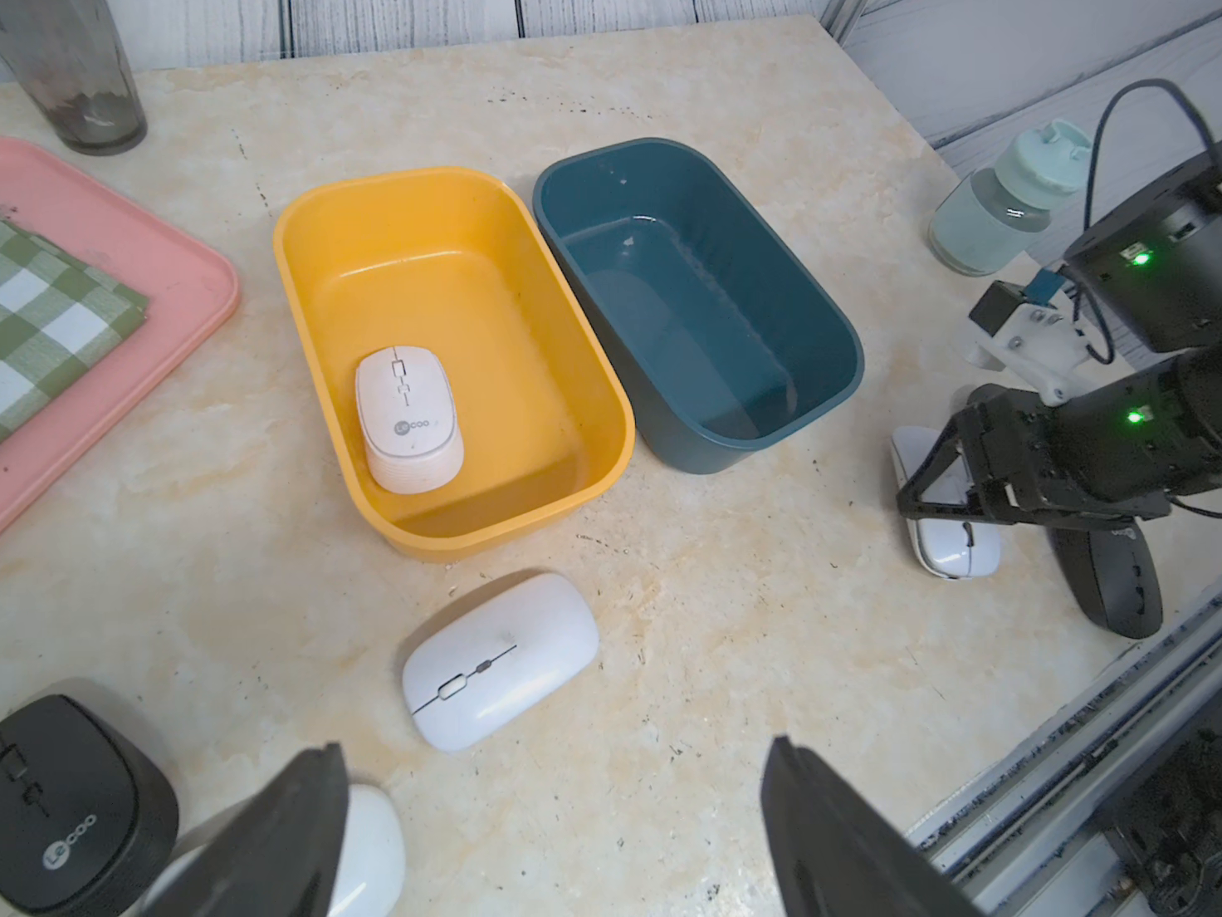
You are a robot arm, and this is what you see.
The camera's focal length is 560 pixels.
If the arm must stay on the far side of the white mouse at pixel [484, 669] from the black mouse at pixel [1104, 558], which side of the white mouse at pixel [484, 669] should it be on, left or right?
left
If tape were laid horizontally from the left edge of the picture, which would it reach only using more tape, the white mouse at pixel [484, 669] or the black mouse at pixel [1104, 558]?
the black mouse
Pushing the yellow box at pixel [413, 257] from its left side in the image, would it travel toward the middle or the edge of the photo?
the middle
